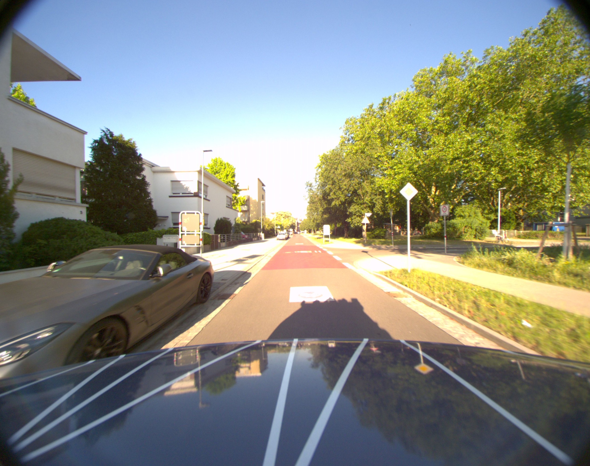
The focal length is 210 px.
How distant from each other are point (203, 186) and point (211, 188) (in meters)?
1.72

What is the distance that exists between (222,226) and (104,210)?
9566 mm

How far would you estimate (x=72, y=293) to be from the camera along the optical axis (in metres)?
2.64

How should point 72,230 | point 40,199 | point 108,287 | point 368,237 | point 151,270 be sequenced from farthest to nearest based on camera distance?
point 368,237 > point 40,199 > point 72,230 > point 151,270 > point 108,287

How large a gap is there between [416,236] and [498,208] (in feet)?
49.9

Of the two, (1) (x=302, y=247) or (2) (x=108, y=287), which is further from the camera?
(1) (x=302, y=247)

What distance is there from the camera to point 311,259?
428 inches

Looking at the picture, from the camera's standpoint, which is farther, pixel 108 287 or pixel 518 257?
pixel 518 257

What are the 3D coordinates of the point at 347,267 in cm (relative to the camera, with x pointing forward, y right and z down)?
(876, 219, 134)

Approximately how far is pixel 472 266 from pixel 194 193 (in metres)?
21.2

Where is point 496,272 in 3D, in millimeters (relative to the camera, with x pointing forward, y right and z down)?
(6818, 6588, 1217)

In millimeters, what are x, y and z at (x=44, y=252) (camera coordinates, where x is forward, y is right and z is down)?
(6563, -7976, 556)

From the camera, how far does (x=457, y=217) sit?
82.3 ft

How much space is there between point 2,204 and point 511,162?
27.5 metres

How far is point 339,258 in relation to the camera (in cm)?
1125

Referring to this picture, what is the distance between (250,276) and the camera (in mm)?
8116

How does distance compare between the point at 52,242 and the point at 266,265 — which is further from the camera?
the point at 266,265

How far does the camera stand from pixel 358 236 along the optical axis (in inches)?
1169

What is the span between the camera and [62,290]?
109 inches

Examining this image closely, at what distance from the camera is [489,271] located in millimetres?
6909

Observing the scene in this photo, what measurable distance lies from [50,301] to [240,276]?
18.7 ft

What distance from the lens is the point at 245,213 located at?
53225 mm

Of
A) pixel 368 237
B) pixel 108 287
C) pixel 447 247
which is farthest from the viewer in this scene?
pixel 368 237
